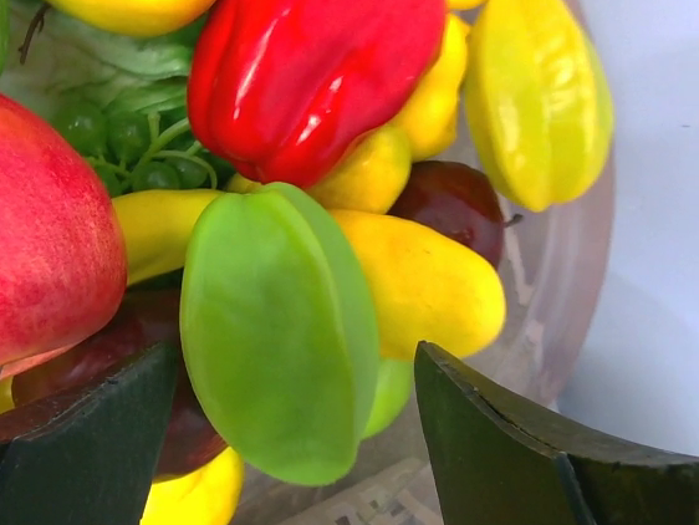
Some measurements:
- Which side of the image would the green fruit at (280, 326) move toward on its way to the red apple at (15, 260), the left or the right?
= left
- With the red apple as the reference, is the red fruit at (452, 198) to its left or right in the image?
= right
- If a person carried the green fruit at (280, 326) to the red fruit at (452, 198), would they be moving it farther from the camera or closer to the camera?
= farther
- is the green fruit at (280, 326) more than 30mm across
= yes
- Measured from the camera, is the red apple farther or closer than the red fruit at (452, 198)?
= closer
